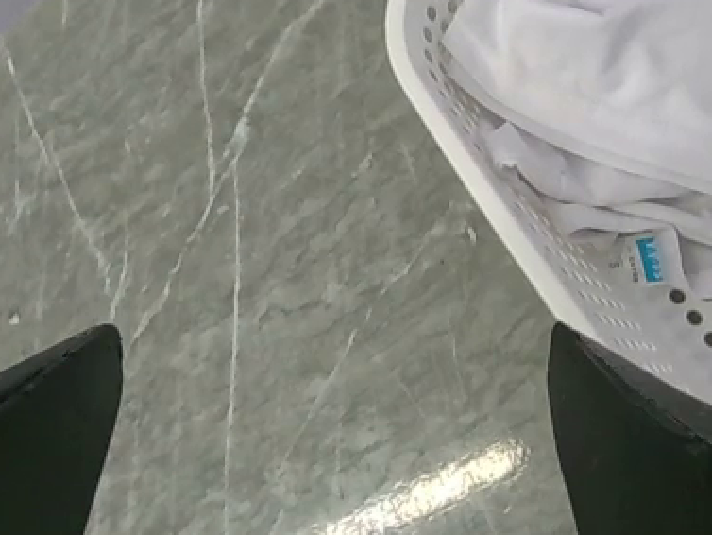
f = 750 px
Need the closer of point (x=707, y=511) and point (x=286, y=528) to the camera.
Point (x=707, y=511).
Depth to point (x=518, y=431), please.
35.6 cm.
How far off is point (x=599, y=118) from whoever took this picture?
32.9 cm.
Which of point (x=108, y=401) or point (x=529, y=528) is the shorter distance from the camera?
Point (x=108, y=401).
